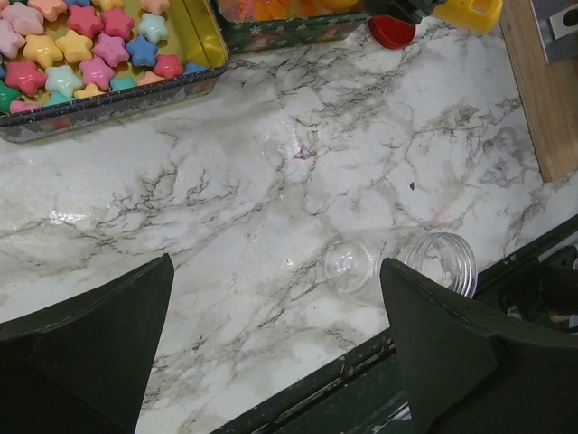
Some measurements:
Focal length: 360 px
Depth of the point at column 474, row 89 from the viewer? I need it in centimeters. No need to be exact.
48
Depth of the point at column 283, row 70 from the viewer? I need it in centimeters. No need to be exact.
35
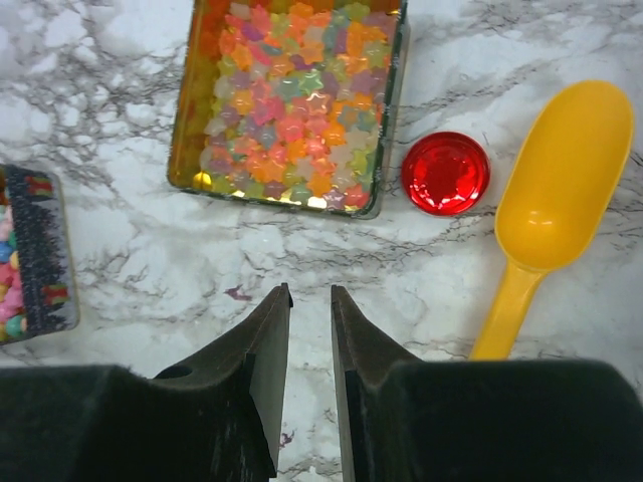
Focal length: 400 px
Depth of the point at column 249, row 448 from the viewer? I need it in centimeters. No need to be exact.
9
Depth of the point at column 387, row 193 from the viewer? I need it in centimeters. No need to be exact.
32
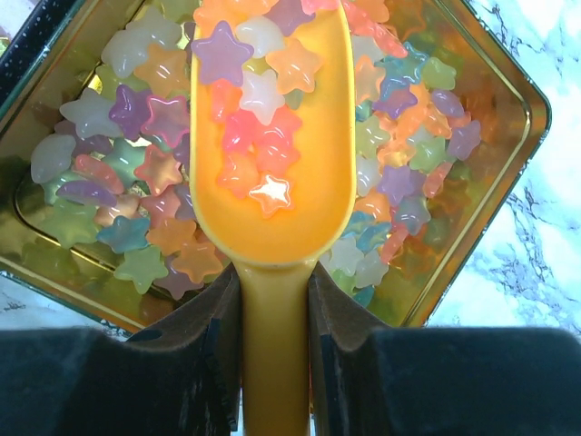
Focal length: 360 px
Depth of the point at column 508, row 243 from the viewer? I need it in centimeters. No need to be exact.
23
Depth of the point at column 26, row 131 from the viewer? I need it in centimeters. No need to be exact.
13
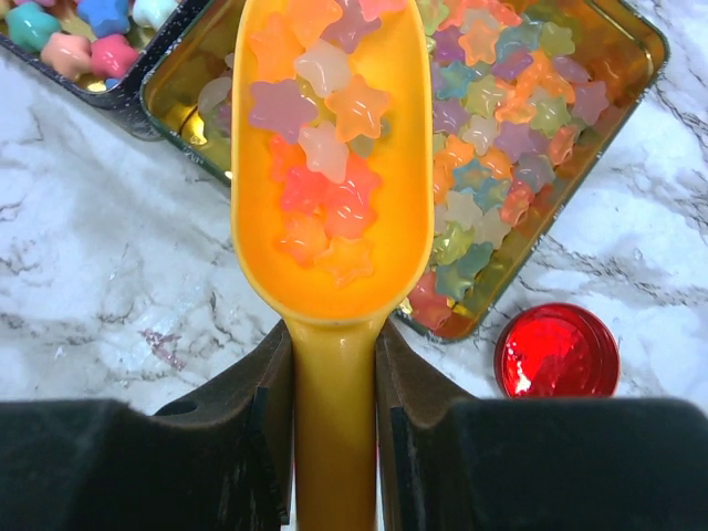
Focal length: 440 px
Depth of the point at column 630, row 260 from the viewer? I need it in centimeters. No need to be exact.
24
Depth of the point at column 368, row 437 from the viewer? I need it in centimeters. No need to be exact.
12
